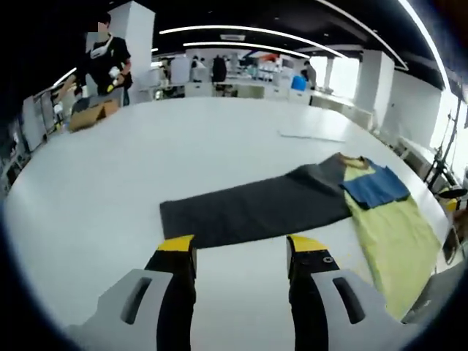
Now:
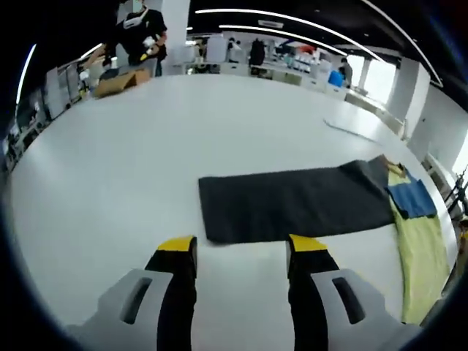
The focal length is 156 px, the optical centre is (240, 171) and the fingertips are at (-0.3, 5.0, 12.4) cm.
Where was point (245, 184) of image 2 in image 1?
[198, 204]
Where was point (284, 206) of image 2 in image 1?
[234, 218]
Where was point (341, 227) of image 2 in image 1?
[286, 229]
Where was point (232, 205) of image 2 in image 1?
[188, 223]
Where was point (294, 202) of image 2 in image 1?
[240, 213]
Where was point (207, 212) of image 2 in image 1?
[167, 232]
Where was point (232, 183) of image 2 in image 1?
[188, 204]
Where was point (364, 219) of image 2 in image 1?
[313, 218]
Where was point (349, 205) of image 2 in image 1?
[296, 208]
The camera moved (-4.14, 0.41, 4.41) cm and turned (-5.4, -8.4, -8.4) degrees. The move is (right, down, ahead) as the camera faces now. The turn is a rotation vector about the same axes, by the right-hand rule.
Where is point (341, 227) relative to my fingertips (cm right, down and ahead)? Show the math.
Same point in image 1: (286, 229)
Lens distortion: too large to triangulate
Depth ≈ 15.8 cm
Right of the camera ≈ 12.9 cm
Down from the camera ≈ 7.0 cm
Offset = (right, down, depth) - fingertips = (12.9, 7.0, 15.8) - (-0.3, 5.0, 12.4) = (13.2, 2.0, 3.4) cm
Would the fingertips close on that exact spot? no
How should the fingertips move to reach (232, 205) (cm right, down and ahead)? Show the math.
Same point in image 1: (188, 223)
Lens distortion: too large to triangulate
Depth ≈ 17.3 cm
Right of the camera = (x - centre x) · depth / focal length = (232 - 240) · 17.3 / 156 = -0.9 cm
Down from the camera = (y - centre y) · depth / focal length = (205 - 171) · 17.3 / 156 = 3.8 cm
Offset = (right, down, depth) - fingertips = (-0.9, 3.8, 17.3) - (-0.3, 5.0, 12.4) = (-0.6, -1.2, 4.9) cm
Would the fingertips close on that exact spot? no
